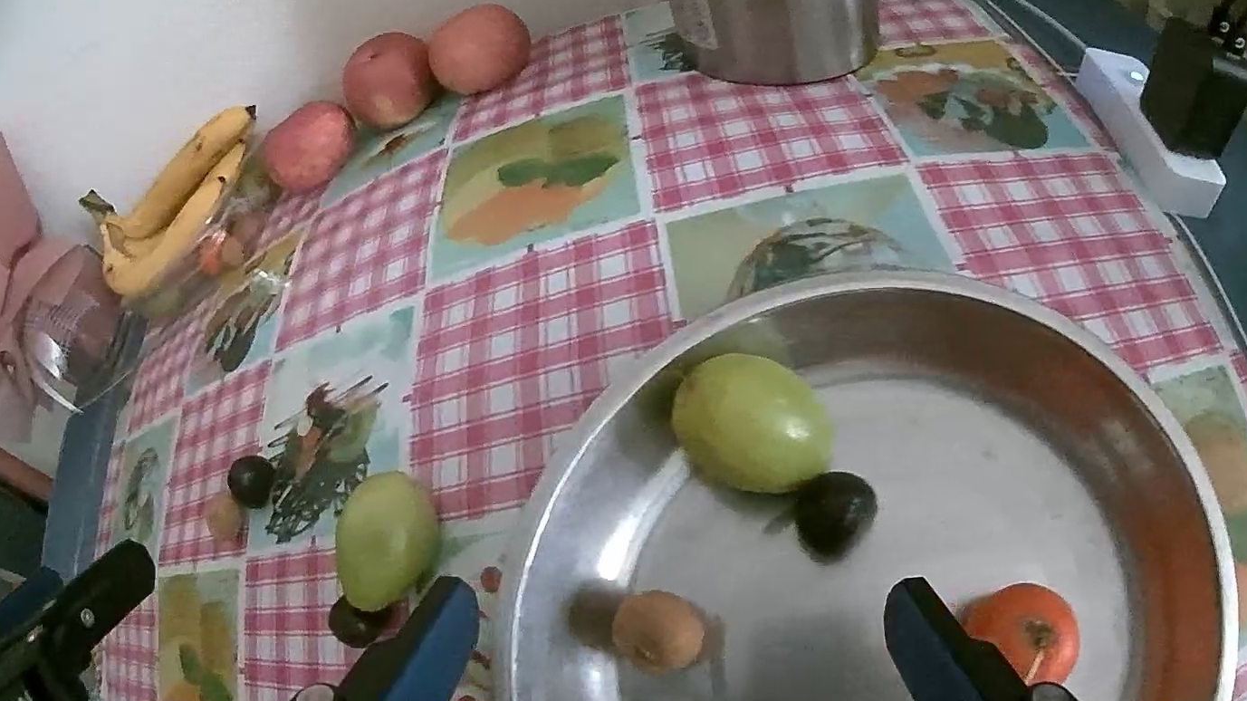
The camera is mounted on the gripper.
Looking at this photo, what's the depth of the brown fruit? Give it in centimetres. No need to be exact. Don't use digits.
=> Fifteen centimetres
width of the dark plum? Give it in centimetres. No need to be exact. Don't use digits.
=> Three centimetres
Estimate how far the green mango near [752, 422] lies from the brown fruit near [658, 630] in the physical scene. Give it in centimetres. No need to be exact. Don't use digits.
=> Seven centimetres
